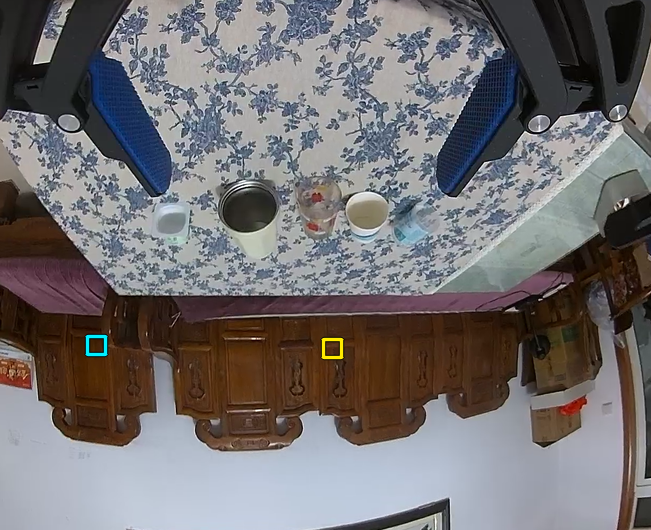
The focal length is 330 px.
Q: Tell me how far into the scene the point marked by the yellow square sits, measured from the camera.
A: approx. 63.5 inches
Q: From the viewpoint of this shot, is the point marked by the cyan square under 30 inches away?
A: no
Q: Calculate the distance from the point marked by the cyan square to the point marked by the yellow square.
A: approx. 47.6 inches
